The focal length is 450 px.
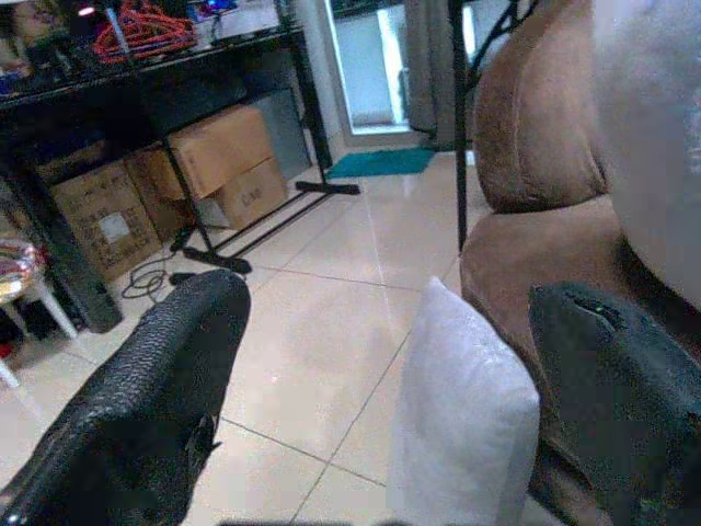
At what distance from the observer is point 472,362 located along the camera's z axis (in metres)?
0.48

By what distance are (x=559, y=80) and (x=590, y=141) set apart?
0.11 meters

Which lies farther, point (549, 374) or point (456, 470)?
point (456, 470)

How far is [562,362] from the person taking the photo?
8.9cm

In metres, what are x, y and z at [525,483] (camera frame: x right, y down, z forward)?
(0.180, 0.238, 0.480)

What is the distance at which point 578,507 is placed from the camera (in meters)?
0.60

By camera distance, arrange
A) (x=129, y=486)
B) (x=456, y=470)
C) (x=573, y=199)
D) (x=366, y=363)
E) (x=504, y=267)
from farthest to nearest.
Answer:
(x=366, y=363) → (x=573, y=199) → (x=504, y=267) → (x=456, y=470) → (x=129, y=486)

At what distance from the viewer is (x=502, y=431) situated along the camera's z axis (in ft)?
1.39

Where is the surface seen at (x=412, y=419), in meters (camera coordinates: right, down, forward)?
(0.066, 0.190, 0.546)

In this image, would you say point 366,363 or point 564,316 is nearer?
point 564,316

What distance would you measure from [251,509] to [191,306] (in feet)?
2.83

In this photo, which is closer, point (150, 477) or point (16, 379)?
point (150, 477)

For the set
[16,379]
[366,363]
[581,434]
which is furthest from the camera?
[16,379]

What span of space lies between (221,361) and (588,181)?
0.78 m

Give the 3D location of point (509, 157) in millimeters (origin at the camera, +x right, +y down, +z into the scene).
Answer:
(236, -166, 695)

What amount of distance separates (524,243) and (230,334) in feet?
1.99

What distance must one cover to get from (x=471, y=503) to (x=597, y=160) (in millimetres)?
561

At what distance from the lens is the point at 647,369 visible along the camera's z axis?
2.58 inches

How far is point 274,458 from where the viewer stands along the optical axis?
2.888ft

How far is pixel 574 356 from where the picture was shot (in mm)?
83

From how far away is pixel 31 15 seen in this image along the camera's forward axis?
1553 millimetres

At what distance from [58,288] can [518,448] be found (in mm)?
1415

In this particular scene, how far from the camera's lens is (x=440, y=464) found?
488 millimetres
